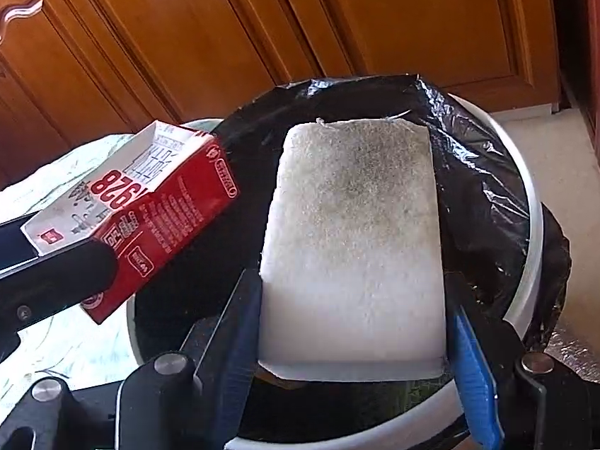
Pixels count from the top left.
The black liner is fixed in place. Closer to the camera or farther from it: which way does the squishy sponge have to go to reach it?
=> farther
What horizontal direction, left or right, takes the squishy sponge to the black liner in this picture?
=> right
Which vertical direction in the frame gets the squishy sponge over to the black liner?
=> up
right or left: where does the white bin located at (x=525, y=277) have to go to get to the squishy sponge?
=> left
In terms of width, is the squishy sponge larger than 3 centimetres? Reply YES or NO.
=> YES.
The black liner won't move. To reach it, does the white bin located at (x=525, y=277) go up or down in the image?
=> up
